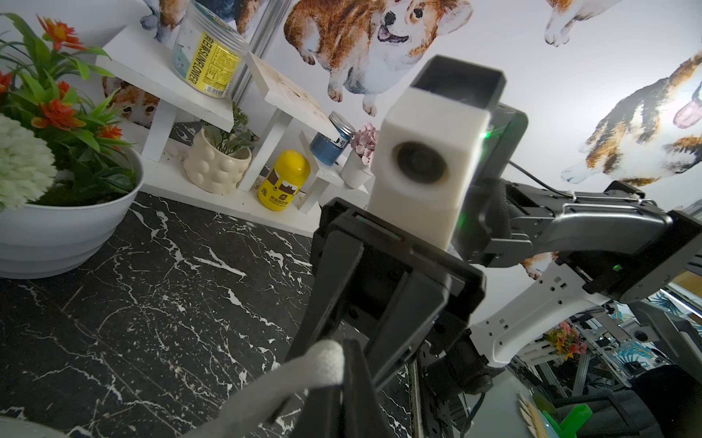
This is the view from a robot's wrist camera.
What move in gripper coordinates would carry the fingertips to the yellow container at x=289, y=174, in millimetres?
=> The gripper should go 110 mm left, 69 mm down and 415 mm forward.
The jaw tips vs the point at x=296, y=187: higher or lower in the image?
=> In the image, the jaw tips appear lower than the point at x=296, y=187.
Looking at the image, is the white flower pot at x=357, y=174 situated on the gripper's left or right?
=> I'd say right.
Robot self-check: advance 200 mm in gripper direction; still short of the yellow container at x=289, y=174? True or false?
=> true
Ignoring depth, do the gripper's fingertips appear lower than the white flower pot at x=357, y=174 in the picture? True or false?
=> True.
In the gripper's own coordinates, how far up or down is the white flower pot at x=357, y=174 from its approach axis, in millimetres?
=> The up/down offset of the white flower pot at x=357, y=174 from the tool axis, in the gripper's own frame, is 70 mm down.
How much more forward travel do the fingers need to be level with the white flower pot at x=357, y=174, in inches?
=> About 16.5 in along the axis.
